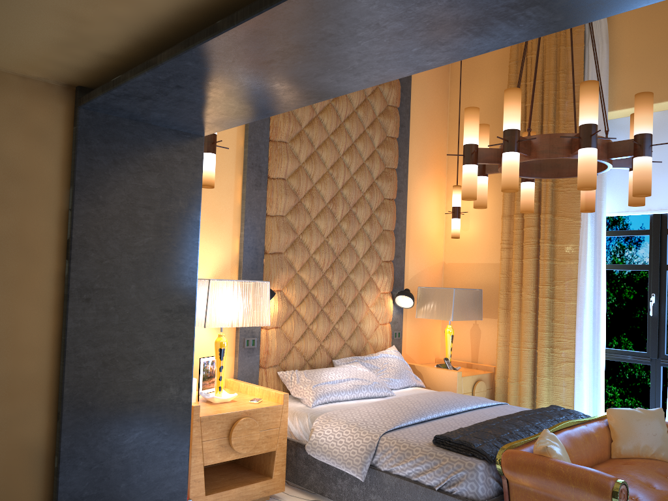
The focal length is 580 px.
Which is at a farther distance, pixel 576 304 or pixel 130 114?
pixel 576 304

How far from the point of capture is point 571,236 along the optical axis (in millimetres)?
5007

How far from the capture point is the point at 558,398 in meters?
5.04

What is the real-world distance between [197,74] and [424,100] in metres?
4.37

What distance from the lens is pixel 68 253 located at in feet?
7.64

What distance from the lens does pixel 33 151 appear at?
227 cm

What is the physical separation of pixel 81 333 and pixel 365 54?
158cm

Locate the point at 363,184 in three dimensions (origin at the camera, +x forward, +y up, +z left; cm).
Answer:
(517, 69, -26)

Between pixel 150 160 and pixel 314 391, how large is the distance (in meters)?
2.29

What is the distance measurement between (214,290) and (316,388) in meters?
1.21

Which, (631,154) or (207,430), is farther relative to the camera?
(207,430)

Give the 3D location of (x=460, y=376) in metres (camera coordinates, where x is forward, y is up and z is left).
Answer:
(5.17, -1.02, -1.14)

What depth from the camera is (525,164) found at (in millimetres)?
3615

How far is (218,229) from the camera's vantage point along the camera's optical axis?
425cm

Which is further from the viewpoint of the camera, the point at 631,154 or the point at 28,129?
the point at 631,154

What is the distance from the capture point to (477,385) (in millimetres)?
5310

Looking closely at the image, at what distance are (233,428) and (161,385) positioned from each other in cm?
101

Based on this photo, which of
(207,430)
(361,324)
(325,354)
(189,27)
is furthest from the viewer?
(361,324)

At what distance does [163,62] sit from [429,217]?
444 cm

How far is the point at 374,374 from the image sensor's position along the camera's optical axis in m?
4.70

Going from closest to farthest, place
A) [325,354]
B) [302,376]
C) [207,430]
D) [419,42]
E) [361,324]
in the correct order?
[419,42] < [207,430] < [302,376] < [325,354] < [361,324]

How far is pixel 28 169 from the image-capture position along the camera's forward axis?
2253 millimetres

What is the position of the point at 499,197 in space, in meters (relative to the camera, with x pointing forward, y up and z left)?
(5.71, 0.64, -1.63)
